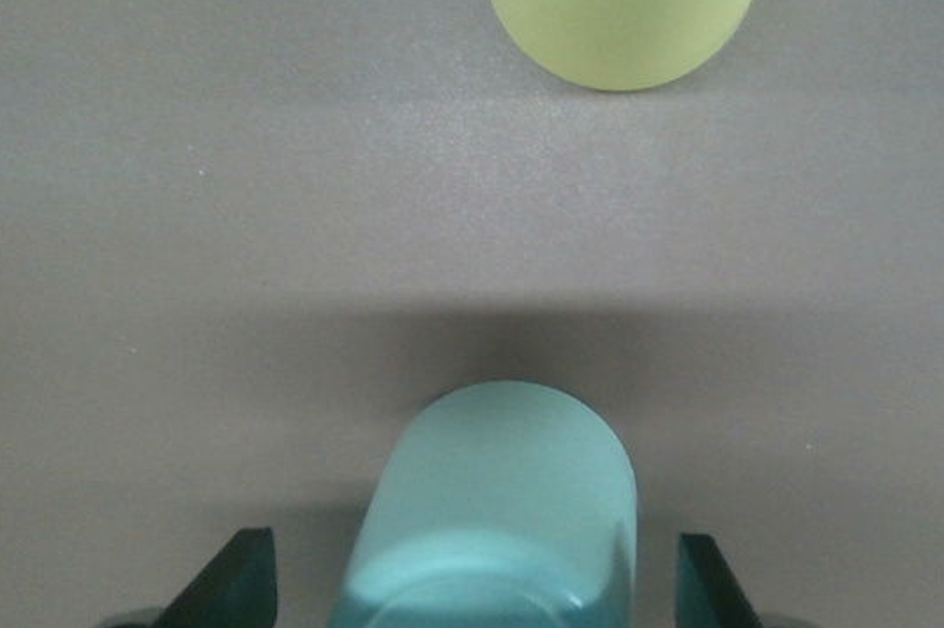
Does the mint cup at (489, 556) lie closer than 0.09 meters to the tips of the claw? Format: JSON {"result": true}
